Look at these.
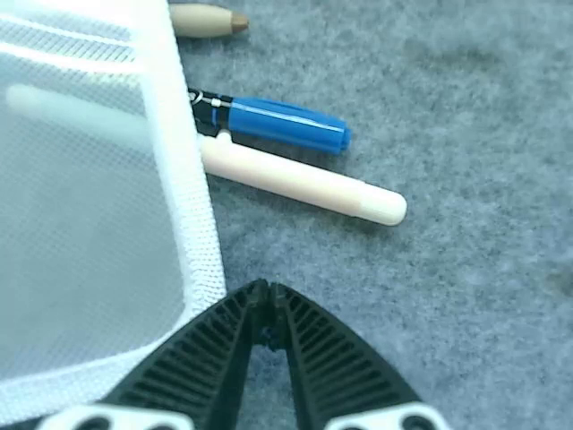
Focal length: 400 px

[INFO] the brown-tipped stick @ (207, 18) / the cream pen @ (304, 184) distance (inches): 2.7
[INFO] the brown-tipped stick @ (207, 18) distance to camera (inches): 5.6
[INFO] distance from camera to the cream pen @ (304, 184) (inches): 5.2
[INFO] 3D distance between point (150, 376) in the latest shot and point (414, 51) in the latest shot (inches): 5.2
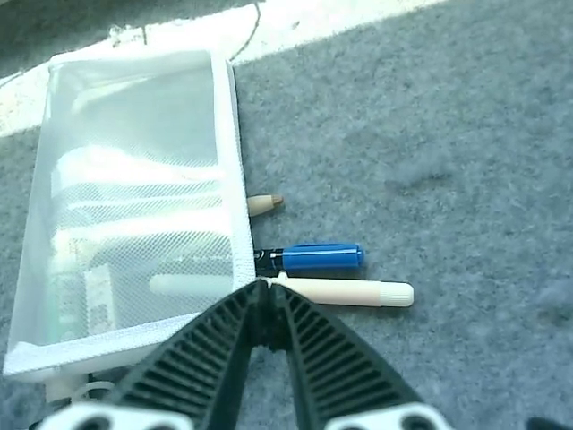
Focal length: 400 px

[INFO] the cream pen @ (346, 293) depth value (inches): 7.6
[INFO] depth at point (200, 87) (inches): 11.3
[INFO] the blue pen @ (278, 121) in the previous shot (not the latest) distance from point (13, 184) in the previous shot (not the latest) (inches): 3.3
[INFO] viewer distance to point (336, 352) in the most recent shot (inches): 3.7
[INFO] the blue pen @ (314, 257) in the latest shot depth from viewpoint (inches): 7.9
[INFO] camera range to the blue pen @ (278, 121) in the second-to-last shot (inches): 5.2
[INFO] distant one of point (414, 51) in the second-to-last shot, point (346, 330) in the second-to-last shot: point (414, 51) in the second-to-last shot
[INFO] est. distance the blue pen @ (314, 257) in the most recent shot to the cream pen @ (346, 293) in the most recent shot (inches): 0.9
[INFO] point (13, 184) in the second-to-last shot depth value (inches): 4.9
